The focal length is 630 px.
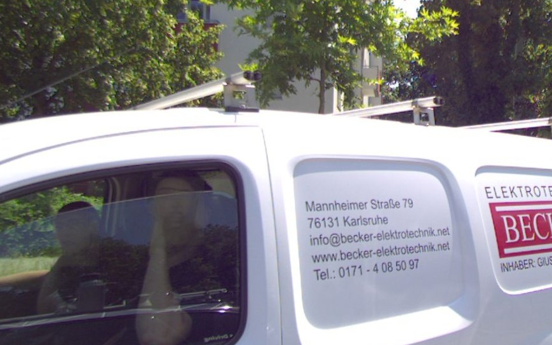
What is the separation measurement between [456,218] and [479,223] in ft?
0.45

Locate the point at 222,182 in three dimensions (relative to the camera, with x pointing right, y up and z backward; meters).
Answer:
(-0.17, -0.03, -2.13)

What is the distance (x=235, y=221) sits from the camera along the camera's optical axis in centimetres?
200

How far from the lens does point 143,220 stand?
1.86 metres

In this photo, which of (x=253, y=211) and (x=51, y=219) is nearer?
(x=51, y=219)

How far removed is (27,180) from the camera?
5.74 feet

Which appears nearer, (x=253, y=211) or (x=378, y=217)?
(x=253, y=211)

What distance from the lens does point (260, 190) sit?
1986mm

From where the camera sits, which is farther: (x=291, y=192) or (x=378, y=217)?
(x=378, y=217)

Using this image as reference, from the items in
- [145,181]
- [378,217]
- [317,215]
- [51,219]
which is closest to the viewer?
[51,219]

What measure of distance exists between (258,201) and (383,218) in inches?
20.4

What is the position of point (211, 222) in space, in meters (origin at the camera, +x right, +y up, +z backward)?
(-0.19, -0.15, -2.06)

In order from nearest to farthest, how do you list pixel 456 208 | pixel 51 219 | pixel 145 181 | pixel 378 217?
1. pixel 51 219
2. pixel 145 181
3. pixel 378 217
4. pixel 456 208

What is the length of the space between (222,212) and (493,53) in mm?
14731

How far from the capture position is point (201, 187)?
7.23 ft

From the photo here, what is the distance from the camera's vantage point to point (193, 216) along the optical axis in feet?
6.85

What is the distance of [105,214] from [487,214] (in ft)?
4.94

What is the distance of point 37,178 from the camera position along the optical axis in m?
1.77

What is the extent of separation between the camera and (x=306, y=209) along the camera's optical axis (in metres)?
2.07

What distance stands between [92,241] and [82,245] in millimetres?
169

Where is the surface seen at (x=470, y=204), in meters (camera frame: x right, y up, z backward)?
(0.79, -0.13, -2.46)

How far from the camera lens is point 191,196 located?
217cm

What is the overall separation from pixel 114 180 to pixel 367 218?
844mm
